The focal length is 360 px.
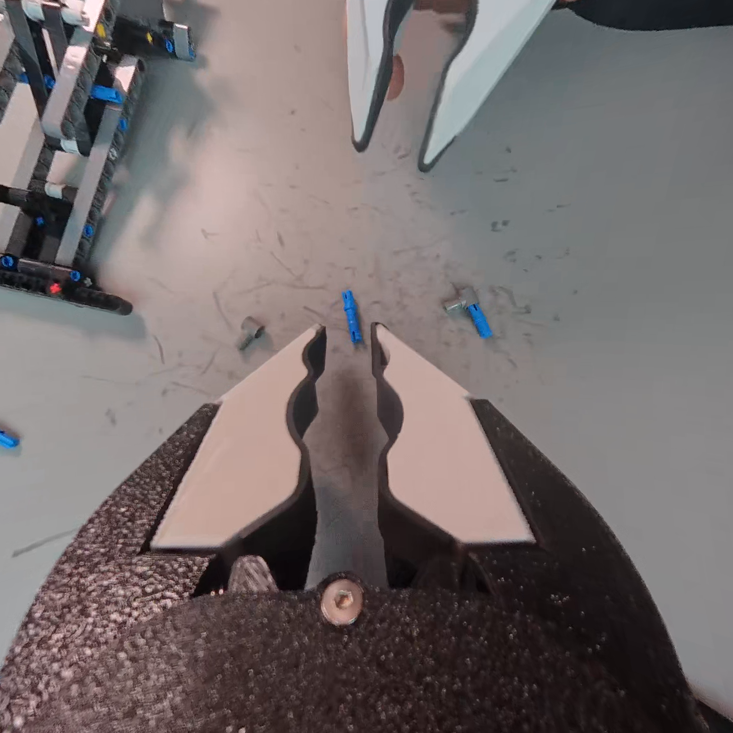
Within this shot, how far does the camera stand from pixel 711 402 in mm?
165

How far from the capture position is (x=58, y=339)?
164 millimetres

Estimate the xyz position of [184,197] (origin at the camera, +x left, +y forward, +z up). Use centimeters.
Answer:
(9.3, 18.4, 8.7)

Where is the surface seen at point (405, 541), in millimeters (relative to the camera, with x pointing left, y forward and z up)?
(-8, 75, -36)

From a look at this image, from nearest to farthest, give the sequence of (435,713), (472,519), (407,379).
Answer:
(435,713) → (472,519) → (407,379)

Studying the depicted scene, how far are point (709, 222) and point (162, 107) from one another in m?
0.293

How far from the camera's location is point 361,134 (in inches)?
5.27

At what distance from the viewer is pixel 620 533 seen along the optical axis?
0.497ft

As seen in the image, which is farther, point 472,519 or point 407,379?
point 407,379

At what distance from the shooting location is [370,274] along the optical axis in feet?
0.580

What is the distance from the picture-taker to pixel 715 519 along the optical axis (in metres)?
0.153

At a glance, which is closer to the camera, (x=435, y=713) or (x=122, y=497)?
(x=435, y=713)

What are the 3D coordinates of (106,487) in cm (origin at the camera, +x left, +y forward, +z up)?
(10.9, 15.0, -5.1)

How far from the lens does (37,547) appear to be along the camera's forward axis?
14.3cm

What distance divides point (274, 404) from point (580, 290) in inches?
6.24

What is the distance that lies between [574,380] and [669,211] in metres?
0.106

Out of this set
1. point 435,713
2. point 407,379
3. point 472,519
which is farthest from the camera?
point 407,379

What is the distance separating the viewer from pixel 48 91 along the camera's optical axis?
161 mm

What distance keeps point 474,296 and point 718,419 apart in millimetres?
119

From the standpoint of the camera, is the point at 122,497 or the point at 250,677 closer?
the point at 250,677

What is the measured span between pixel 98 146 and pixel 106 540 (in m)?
0.192

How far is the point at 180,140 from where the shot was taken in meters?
0.192

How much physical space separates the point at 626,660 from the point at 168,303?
19.0 cm
